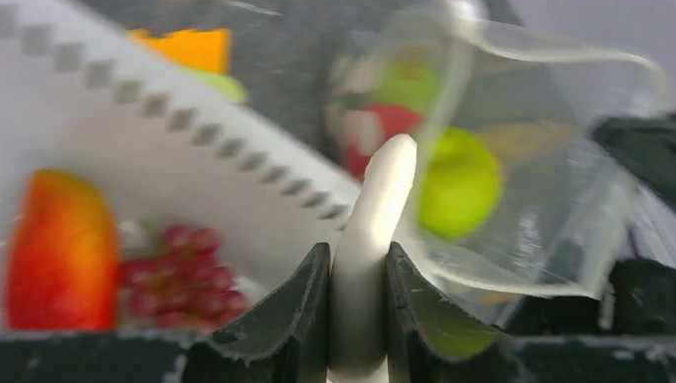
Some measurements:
### dist the surface at (60,105) to the surface at (639,46)?
a) 41.5cm
b) 63.6cm
c) 97.2cm
b

### Please report the distance between the lens and the surface at (503,254).
a) 16.4cm
b) 76.1cm
c) 45.6cm
d) 27.3cm
d

### Camera-wise, the surface at (295,267) or the surface at (316,191), which is closer?
a) the surface at (295,267)
b) the surface at (316,191)
b

### How far is the surface at (316,191) from the surface at (295,267)?
a) 9.5cm
b) 4.8cm
a

